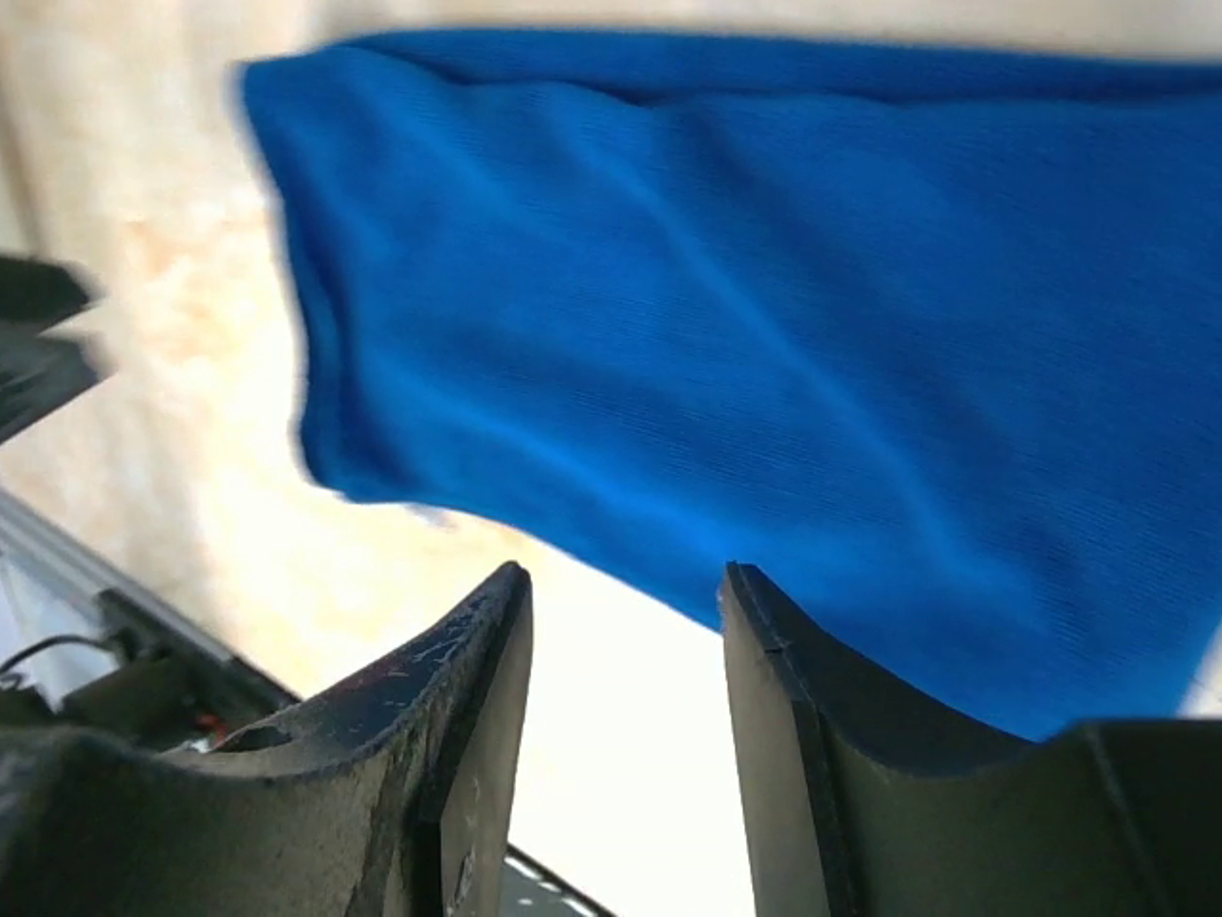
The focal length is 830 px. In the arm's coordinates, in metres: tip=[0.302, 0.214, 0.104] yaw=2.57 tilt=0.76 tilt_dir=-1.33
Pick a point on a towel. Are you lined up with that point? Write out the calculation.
Towel: at (863, 316)
Where the gripper would land if lowered straight down: (817, 449)
Error right in the image: about 0.009 m
Error up in the image: about 0.036 m
Image right, in the arm's axes = (cos(yaw), sin(yaw)) = (cos(2.57), sin(2.57)) = (-0.841, 0.541)
Image up, in the arm's axes = (-sin(yaw), cos(yaw)) = (-0.541, -0.841)
Move = error right * image right + error up * image up = 0.009 * (-0.841, 0.541) + 0.036 * (-0.541, -0.841) = (-0.027, -0.025) m
New position = tip + move = (0.302, 0.214) + (-0.027, -0.025) = (0.275, 0.189) m
Length of the move = sqrt((-0.027)^2 + (-0.025)^2) = 0.037 m
Lined up (within 0.02 m)? 0.037 >= 0.02, so no
